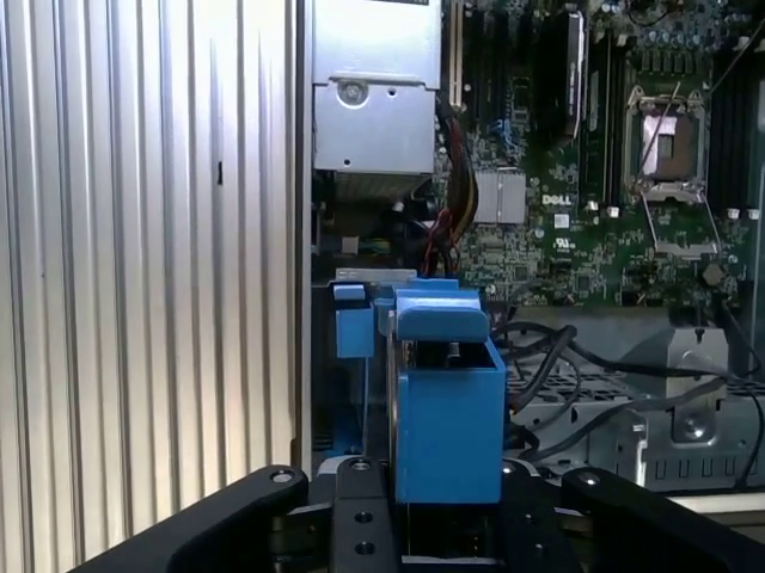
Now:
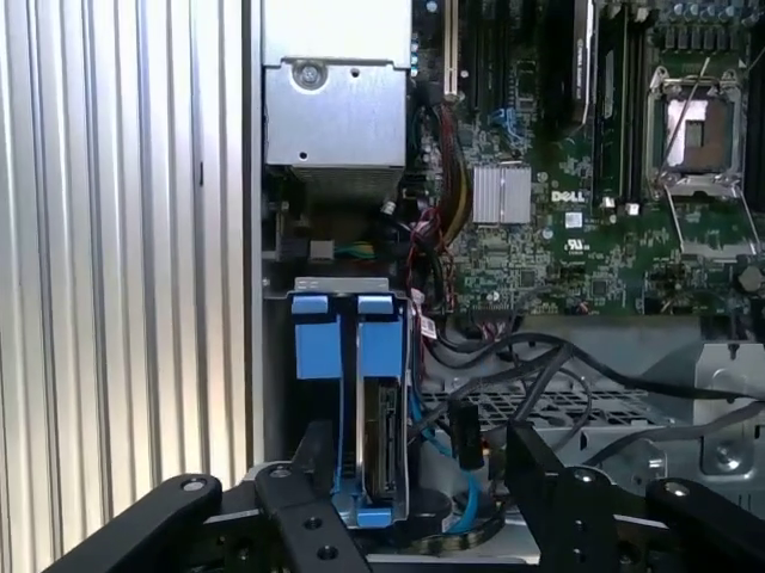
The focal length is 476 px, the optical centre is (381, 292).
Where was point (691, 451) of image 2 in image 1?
[664, 423]
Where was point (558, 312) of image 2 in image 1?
[548, 303]
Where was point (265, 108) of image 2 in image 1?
[315, 120]
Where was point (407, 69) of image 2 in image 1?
[436, 90]
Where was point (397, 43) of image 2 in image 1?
[428, 67]
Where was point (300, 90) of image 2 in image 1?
[345, 105]
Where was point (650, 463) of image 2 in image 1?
[634, 429]
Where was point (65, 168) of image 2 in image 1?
[89, 165]
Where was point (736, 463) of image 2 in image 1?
[701, 432]
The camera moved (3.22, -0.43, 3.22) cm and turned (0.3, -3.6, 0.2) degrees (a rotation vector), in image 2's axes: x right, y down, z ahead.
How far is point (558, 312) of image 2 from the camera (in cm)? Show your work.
Same point in image 1: (548, 303)
Lens distortion: small
With the camera's turn undone = (548, 303) rotated by (-0.3, 3.6, -0.2) degrees = (582, 305)
Shift in x = 582 - 558 = 24 px
Pixels from centre = 582 - 381 = 201 px
Depth = (focal length * move right - pixels from centre * move ahead) / shift = (476 * 3.22 - 201 * 3.22) / 24 = (1532.72 - 647.22) / 24 = 885.5 / 24 = 36.9 cm
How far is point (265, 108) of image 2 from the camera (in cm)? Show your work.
Same point in image 1: (315, 120)
Lens distortion: small
With the camera's turn undone = (315, 120) rotated by (-0.3, 3.6, -0.2) degrees = (345, 124)
Shift in x = 345 - 265 = 80 px
Pixels from centre = 345 - 381 = -36 px
Depth = (focal length * move right - pixels from centre * move ahead) / shift = (476 * 3.22 - (-36) * 3.22) / 80 = (1532.72 - (-115.92)) / 80 = 1648.64 / 80 = 20.6 cm
